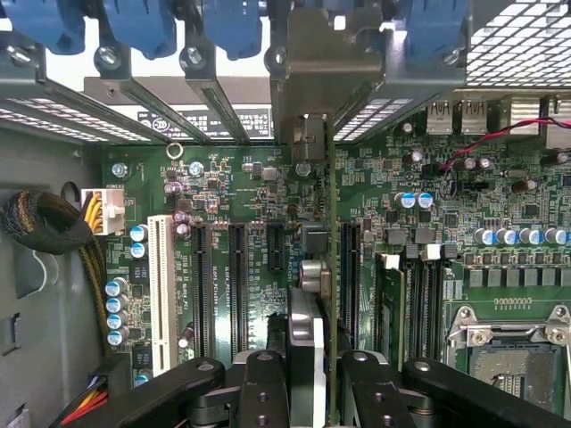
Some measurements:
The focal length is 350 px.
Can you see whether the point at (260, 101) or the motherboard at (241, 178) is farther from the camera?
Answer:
the motherboard at (241, 178)
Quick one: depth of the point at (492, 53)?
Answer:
11.6 cm
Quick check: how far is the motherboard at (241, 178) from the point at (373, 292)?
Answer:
9.7 cm
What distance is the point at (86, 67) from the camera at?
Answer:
8.5 cm
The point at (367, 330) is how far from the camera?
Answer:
19.8 cm
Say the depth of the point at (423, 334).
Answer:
19.9 cm
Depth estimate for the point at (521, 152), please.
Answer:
19.4 cm
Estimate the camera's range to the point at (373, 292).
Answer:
19.7 cm
